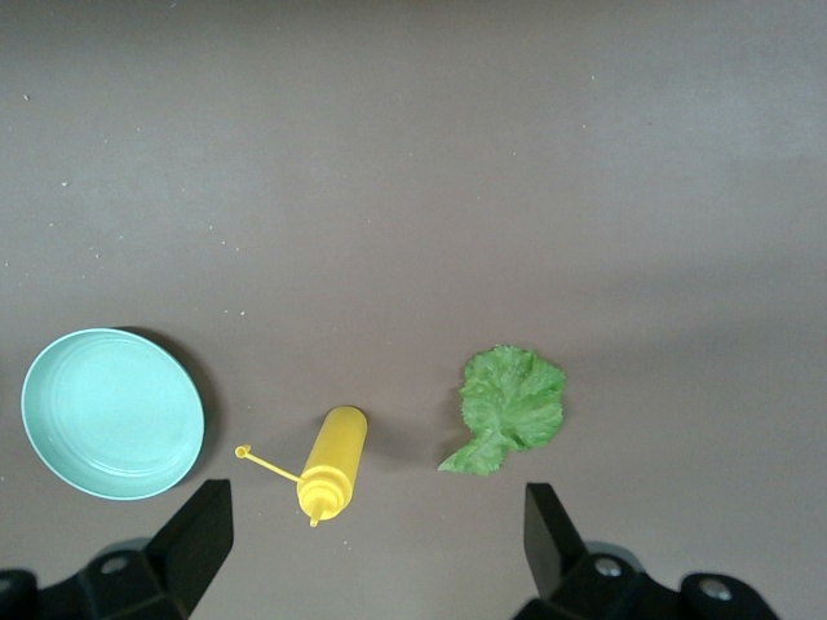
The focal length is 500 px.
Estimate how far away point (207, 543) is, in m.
0.13
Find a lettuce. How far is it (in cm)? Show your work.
Position in the image: (516, 404)
Edge pixels: (493, 472), (525, 350)
Size in the image = sqrt((525 - 493)^2 + (472 - 350)^2) = 126 px
True size ≈ 14.3 cm
Depth = focal length * true size / size in the image = 500 * 14.3 / 126 = 56.7 cm
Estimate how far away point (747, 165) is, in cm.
49.4
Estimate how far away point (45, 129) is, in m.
0.51
